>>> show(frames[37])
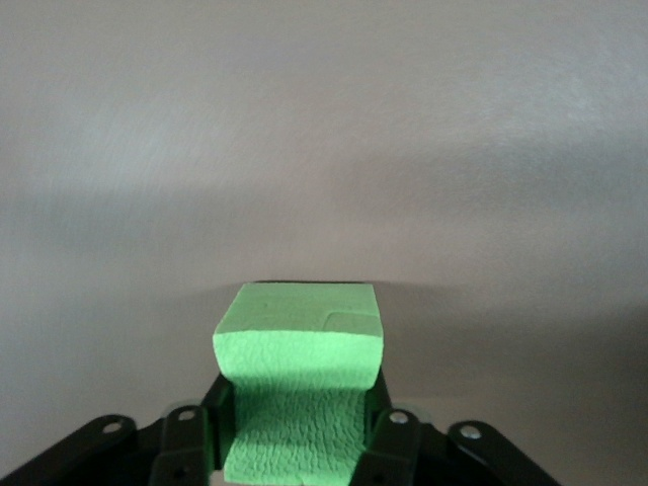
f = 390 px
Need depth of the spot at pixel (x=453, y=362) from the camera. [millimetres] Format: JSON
{"answer_mm": 199}
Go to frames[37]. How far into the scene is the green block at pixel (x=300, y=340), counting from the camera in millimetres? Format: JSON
{"answer_mm": 136}
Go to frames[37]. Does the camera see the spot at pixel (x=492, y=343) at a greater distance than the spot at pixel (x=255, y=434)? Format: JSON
{"answer": true}
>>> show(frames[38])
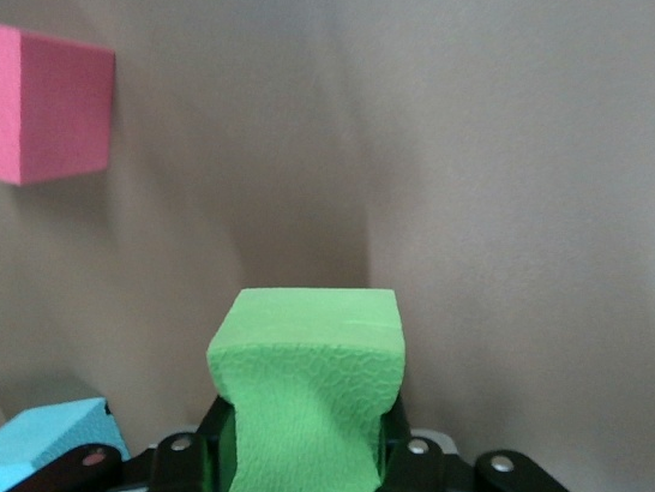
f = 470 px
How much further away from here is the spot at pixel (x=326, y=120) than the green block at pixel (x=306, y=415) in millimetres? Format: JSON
{"answer_mm": 81}
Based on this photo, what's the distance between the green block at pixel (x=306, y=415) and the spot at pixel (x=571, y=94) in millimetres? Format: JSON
{"answer_mm": 173}
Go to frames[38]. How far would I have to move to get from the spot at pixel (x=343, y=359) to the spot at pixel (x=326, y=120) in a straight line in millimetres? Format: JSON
{"answer_mm": 126}
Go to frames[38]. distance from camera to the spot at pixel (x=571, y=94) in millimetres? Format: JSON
{"answer_mm": 199}
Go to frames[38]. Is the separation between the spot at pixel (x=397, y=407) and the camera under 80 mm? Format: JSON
{"answer": false}
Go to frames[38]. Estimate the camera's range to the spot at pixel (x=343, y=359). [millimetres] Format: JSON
{"answer_mm": 136}
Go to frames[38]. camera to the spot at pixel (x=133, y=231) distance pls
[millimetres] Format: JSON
{"answer_mm": 255}
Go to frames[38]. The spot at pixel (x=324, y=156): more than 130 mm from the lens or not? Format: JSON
{"answer": true}
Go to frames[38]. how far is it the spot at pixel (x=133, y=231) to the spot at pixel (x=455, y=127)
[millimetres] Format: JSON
{"answer_mm": 175}
